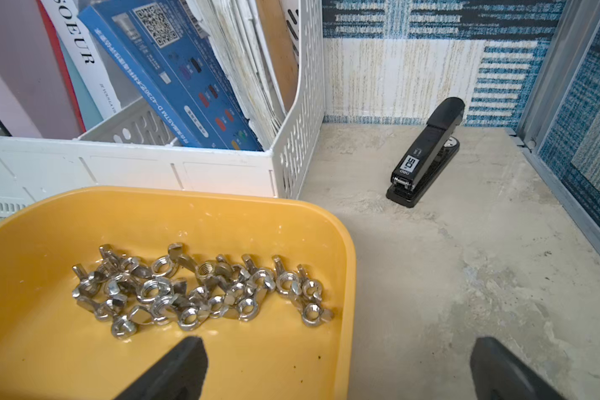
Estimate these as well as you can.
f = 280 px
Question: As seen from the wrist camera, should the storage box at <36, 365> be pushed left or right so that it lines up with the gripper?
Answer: right

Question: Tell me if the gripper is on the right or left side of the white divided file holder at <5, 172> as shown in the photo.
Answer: right

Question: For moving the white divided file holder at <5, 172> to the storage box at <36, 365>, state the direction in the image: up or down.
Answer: down

